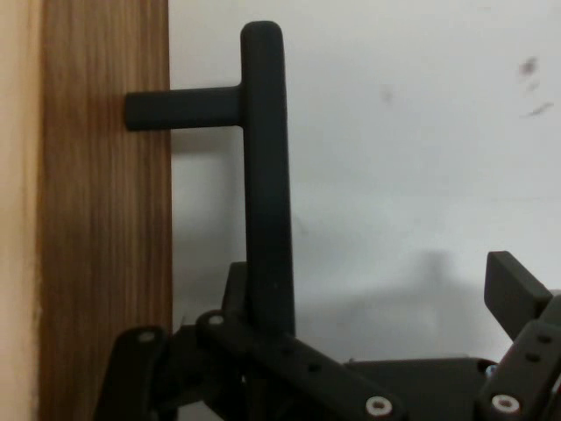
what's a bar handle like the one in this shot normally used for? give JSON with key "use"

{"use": "pulling a door or drawer open and closed"}

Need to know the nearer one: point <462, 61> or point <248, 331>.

Point <248, 331>.

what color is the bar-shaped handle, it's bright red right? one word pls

Black

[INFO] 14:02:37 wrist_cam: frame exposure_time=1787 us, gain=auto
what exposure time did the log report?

1787 us

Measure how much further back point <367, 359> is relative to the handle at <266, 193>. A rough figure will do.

6 cm.

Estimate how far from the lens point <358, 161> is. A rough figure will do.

24 cm.

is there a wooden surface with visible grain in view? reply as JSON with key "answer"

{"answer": "yes"}

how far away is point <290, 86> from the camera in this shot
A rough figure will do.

24 cm.

